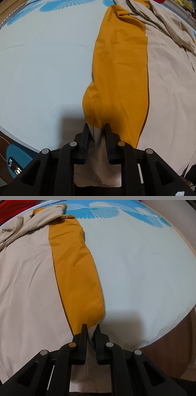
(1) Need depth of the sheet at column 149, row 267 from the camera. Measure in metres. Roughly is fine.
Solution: About 0.19 meters
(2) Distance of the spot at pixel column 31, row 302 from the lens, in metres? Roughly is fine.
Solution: About 0.12 meters
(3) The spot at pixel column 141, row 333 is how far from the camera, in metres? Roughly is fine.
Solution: About 0.14 meters
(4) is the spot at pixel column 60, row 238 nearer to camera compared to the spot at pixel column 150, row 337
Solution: Nope
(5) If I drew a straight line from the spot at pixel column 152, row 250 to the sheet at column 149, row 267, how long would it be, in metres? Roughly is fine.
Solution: About 0.08 meters
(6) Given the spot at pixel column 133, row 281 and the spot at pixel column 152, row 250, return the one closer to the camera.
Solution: The spot at pixel column 133, row 281
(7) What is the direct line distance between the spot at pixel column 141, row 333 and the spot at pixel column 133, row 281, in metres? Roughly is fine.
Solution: About 0.10 meters
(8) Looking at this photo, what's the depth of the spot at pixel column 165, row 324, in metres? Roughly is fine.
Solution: About 0.15 meters
